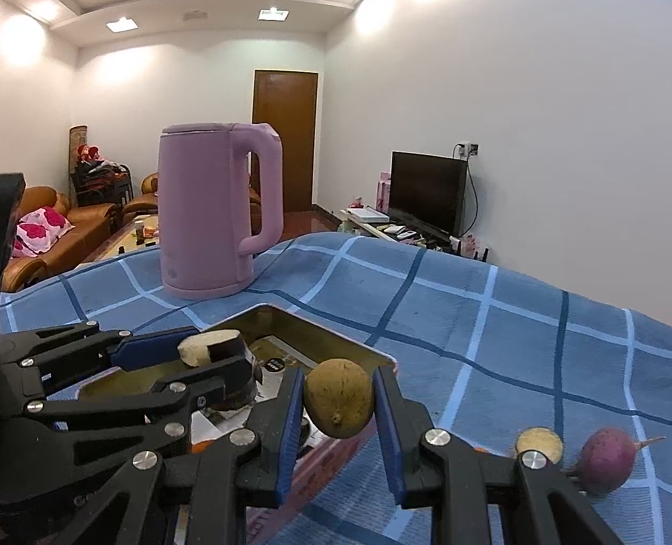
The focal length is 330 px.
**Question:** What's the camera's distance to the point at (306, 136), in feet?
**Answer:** It's roughly 13.7 ft from the lens.

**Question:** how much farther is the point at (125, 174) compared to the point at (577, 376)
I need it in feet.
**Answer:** 9.6 ft behind.

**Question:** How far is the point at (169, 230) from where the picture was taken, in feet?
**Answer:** About 1.2 ft from the camera.

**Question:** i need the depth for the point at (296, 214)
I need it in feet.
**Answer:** I'd say 14.0 ft.

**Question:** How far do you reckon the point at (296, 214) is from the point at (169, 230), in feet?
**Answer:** It's about 13.0 ft.

